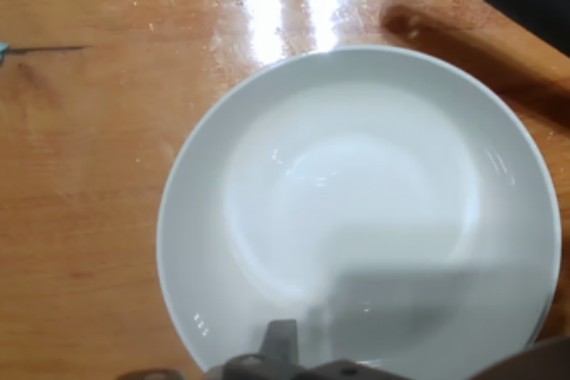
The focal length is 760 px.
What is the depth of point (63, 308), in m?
0.430
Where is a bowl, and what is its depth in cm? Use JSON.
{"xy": [357, 217], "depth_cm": 41.8}
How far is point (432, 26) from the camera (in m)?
0.426
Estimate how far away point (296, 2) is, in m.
0.426
